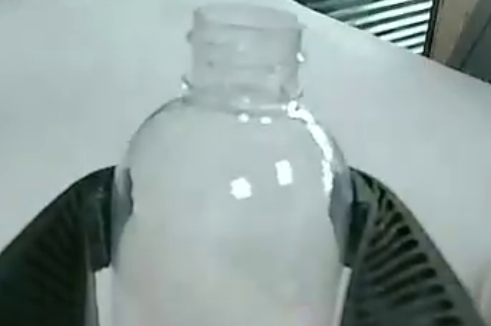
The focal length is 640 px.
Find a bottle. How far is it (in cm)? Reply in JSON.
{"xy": [231, 198], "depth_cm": 11.5}
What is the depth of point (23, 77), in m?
0.497
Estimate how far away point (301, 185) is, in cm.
11.9
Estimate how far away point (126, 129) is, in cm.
43.9
